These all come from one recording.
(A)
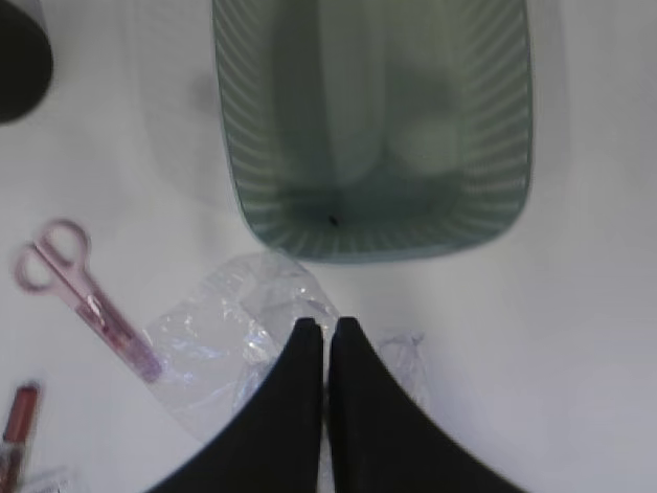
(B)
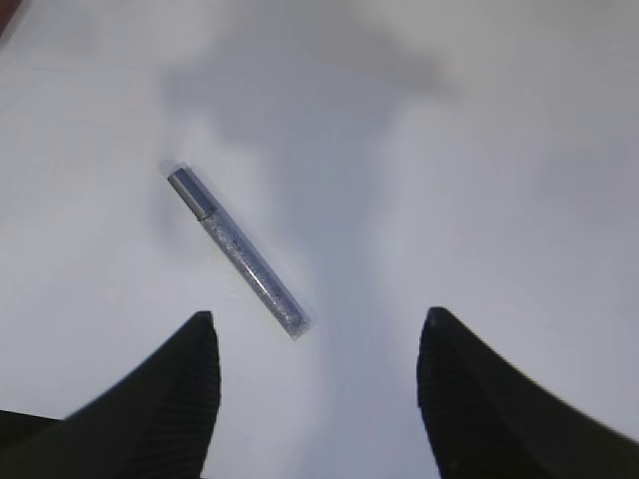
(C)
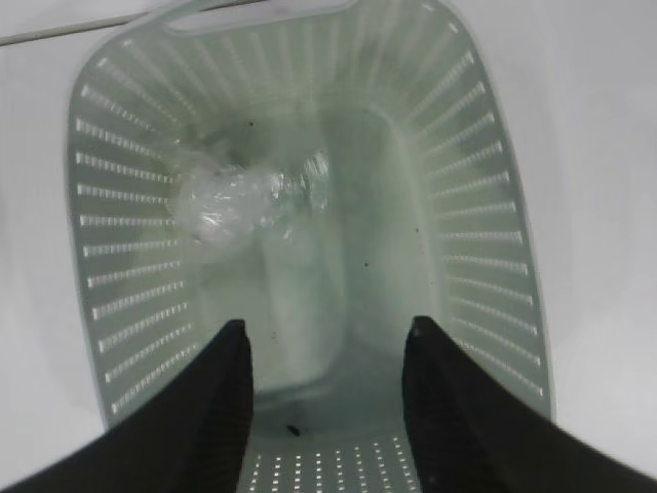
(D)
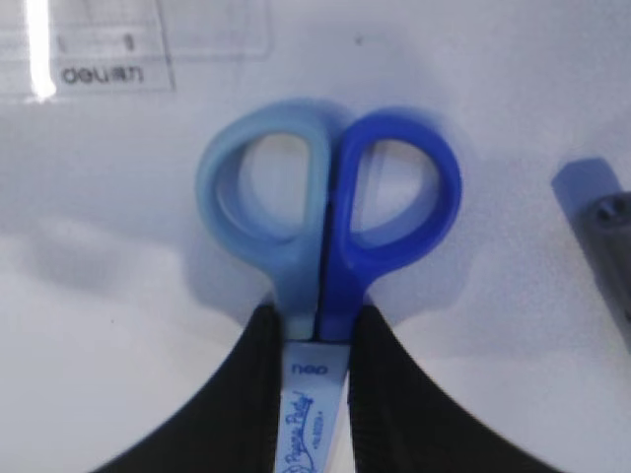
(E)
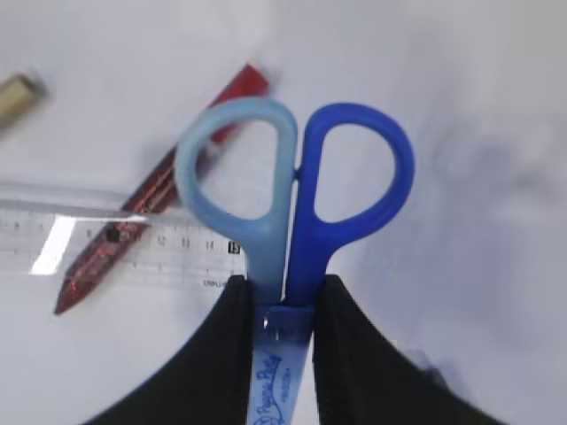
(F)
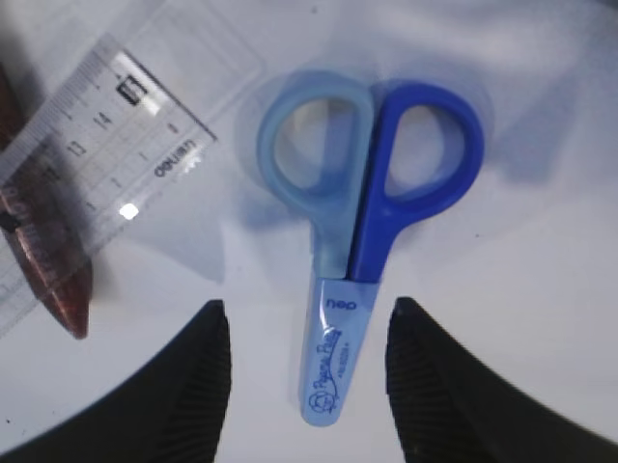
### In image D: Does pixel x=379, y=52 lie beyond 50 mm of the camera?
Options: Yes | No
Yes

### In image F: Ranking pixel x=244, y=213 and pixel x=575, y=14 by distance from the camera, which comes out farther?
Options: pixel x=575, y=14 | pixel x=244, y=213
pixel x=244, y=213

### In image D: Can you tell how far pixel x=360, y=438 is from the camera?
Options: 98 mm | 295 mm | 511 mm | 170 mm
98 mm

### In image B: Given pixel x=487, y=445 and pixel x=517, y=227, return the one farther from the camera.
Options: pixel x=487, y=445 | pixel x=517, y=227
pixel x=517, y=227

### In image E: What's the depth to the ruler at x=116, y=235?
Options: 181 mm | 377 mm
181 mm

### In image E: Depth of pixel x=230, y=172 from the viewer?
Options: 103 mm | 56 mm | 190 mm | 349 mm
190 mm

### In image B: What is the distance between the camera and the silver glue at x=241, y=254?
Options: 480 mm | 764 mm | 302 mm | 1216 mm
302 mm

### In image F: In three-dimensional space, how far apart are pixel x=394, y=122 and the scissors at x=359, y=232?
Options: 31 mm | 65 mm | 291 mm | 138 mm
31 mm

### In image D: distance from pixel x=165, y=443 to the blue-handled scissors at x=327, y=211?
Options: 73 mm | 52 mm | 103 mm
52 mm

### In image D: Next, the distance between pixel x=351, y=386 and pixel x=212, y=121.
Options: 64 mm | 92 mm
64 mm

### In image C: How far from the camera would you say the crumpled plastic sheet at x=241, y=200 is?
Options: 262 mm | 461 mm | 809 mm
262 mm

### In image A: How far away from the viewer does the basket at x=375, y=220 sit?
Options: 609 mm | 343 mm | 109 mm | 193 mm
343 mm

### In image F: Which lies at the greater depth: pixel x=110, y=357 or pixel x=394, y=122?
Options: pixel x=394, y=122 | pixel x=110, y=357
pixel x=110, y=357

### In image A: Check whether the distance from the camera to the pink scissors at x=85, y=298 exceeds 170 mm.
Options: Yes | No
Yes

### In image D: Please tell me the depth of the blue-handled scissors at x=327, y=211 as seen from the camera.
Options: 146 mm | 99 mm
99 mm

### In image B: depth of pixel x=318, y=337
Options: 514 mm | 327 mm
327 mm

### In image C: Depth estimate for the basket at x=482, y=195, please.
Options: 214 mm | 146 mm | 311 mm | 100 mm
214 mm

